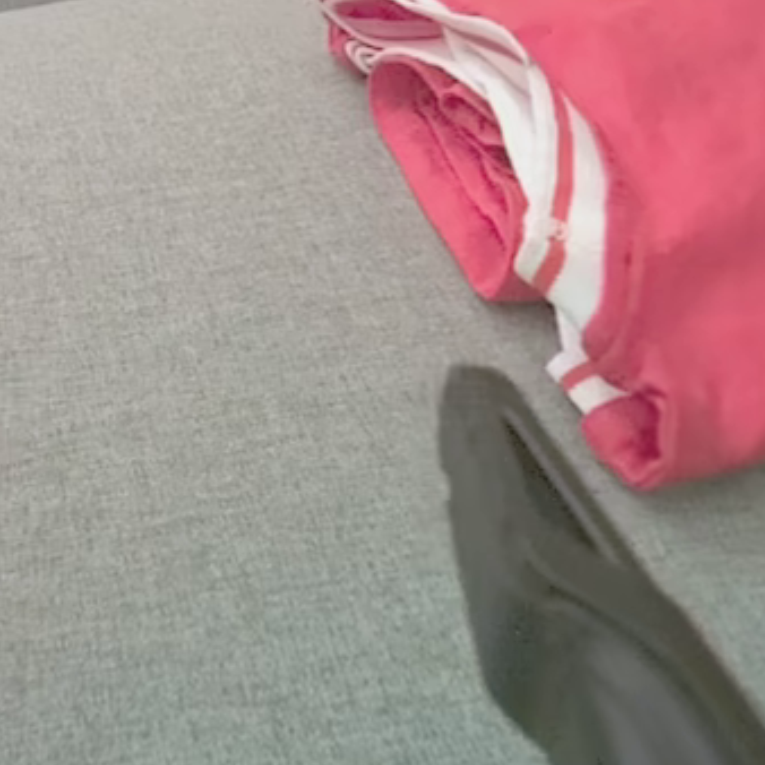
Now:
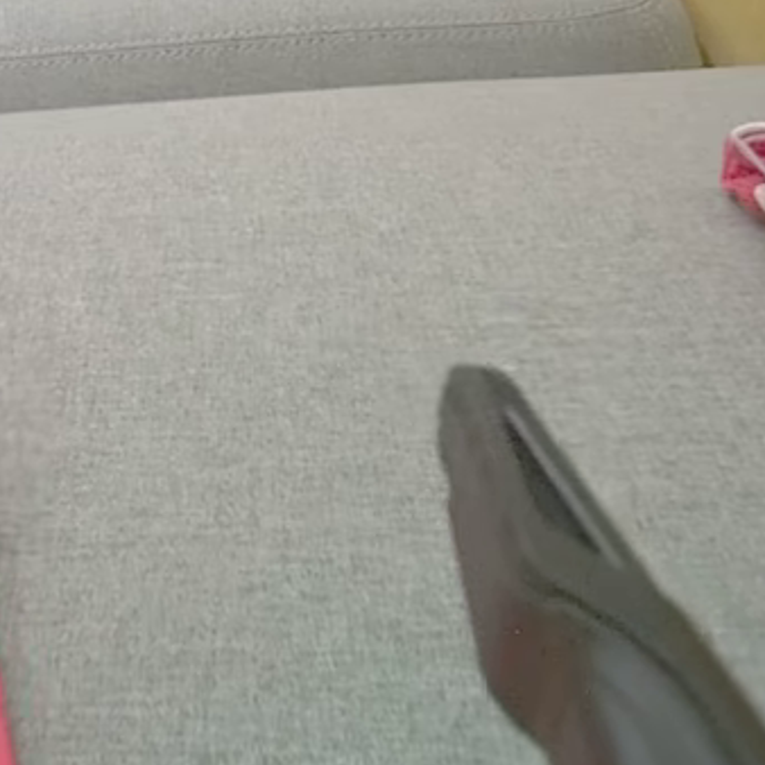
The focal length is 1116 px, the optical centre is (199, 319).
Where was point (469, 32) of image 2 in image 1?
out of view
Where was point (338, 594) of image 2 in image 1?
out of view
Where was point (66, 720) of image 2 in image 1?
out of view
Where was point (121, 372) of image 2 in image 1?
out of view
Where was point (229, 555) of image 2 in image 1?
out of view
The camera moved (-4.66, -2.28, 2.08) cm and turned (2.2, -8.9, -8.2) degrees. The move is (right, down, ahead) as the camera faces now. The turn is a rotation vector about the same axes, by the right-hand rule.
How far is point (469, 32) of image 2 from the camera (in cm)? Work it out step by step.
In image 1: out of view, so can't triangulate
Depth ≈ 61.8 cm
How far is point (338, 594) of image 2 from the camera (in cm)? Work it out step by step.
In image 1: out of view, so can't triangulate
Depth ≈ 20.8 cm
